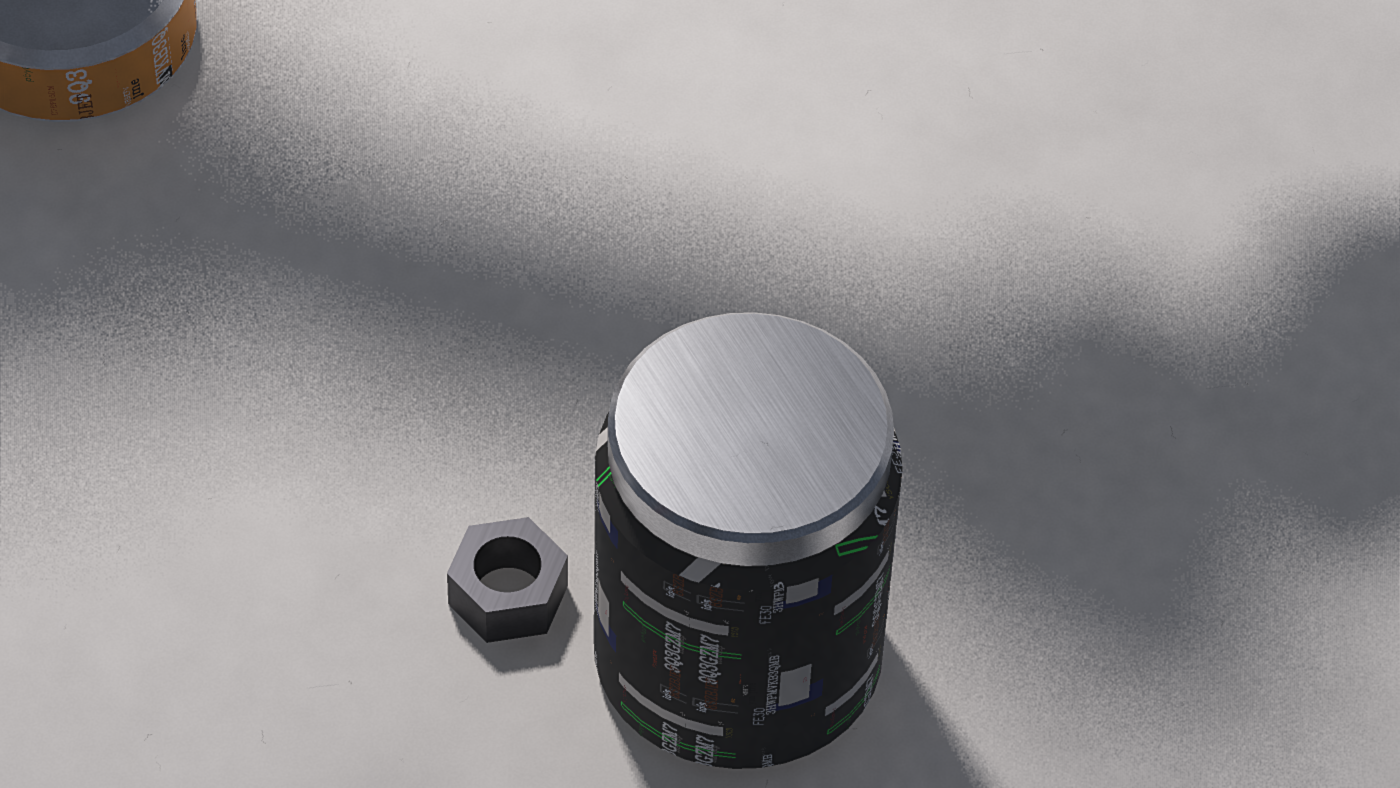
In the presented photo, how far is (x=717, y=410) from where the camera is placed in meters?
1.211

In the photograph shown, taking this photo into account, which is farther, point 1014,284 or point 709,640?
point 1014,284

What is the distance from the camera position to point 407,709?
1.291m

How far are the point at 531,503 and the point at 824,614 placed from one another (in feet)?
0.491

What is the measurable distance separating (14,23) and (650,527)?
1.087ft

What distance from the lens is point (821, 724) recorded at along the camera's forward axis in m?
1.268

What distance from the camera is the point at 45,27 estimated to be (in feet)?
4.601

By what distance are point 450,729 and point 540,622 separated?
1.71 inches

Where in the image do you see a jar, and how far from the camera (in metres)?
(744,540), 1.186 metres

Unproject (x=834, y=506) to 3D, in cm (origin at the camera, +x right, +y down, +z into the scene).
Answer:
(3.7, 3.1, 119.2)

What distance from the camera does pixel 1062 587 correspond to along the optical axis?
132.3cm

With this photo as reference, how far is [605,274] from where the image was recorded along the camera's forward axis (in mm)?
1392

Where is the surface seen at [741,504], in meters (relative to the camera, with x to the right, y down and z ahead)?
(0.011, 0.031, 1.192)

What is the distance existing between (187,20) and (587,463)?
214 millimetres

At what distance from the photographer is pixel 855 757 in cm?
128.5

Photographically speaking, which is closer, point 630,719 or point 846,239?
point 630,719

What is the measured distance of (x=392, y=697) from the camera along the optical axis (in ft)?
4.243
